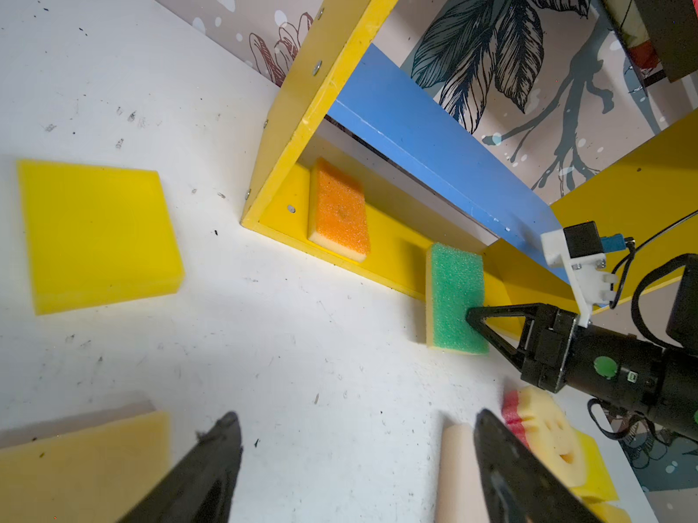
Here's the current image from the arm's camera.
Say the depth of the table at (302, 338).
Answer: 0.259 metres
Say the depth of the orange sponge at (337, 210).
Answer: 0.327 metres
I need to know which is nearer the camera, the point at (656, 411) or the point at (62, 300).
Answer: the point at (62, 300)
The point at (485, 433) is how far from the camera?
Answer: 0.087 metres
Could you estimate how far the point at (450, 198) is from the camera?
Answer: 0.263 metres
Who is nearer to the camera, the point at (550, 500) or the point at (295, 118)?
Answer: the point at (550, 500)
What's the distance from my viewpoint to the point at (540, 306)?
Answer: 0.276 metres
